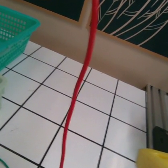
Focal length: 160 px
[request] From the jaws, how far left or right is the metal rail at [151, 117]?
[reply] 24.5 centimeters to the right.
[request] How far in the gripper's pointing direction does the metal rail at [151, 117] lie beyond the fingertips?
[reply] 31.0 centimeters.
